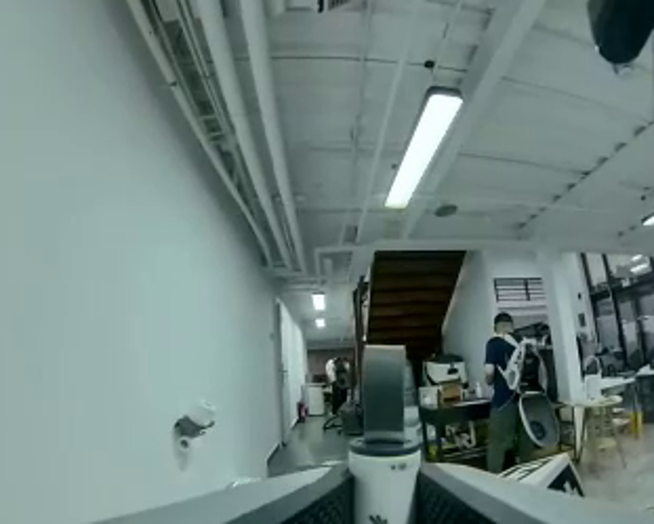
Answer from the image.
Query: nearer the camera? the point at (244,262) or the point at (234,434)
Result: the point at (234,434)
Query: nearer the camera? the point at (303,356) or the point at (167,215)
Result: the point at (167,215)
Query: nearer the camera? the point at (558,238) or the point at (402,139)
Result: the point at (402,139)
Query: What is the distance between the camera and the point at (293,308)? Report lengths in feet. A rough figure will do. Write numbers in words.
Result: fifteen feet
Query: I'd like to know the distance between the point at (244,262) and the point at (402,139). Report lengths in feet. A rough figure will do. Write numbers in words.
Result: six feet
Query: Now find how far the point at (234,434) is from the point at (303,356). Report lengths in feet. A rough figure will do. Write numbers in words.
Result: eight feet
